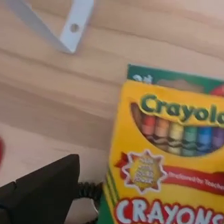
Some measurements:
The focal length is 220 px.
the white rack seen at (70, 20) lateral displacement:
left 61 mm
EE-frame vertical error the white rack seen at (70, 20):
up 71 mm
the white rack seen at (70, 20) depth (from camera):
162 mm
